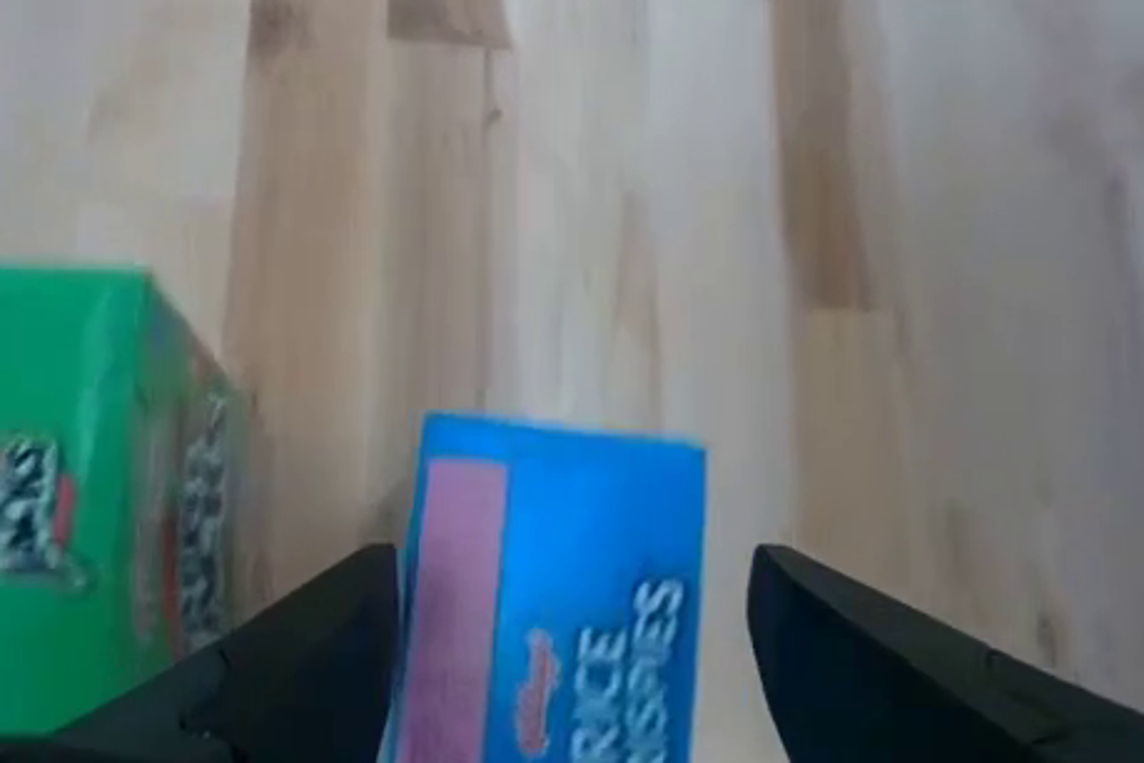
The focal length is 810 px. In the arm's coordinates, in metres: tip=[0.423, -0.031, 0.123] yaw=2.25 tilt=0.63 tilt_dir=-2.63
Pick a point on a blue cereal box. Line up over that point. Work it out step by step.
Blue cereal box: at (557, 522)
Spot straight below the gripper: (574, 582)
Error right in the image ≈ -0.002 m
Error up in the image ≈ 0.008 m
Image right, in the arm's axes = (cos(yaw), sin(yaw)) = (cos(2.25), sin(2.25)) = (-0.628, 0.778)
Image up, in the arm's axes = (-sin(yaw), cos(yaw)) = (-0.778, -0.628)
Move = error right * image right + error up * image up = -0.002 * (-0.628, 0.778) + 0.008 * (-0.778, -0.628) = (-0.005, -0.007) m
New position = tip + move = (0.423, -0.031) + (-0.005, -0.007) = (0.418, -0.038) m
Length of the move = sqrt((-0.005)^2 + (-0.007)^2) = 0.009 m
Lined up before moving (within 0.02 m)? 0.009 < 0.02, so yes
